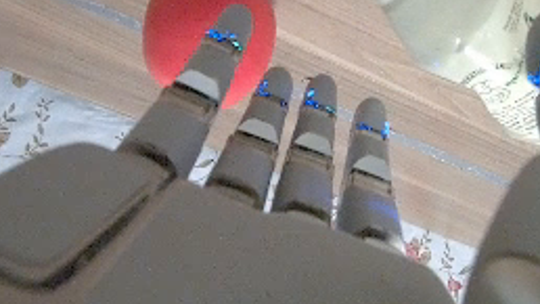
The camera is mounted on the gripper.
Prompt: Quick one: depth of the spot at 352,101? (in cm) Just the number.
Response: 37.5

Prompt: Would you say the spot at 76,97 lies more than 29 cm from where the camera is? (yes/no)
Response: Yes.

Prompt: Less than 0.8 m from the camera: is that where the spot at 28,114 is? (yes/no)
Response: Yes.

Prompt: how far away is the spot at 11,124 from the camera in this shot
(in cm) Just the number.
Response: 56.4

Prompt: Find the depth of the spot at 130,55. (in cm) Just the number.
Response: 41.9

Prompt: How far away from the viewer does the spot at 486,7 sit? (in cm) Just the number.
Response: 14.0

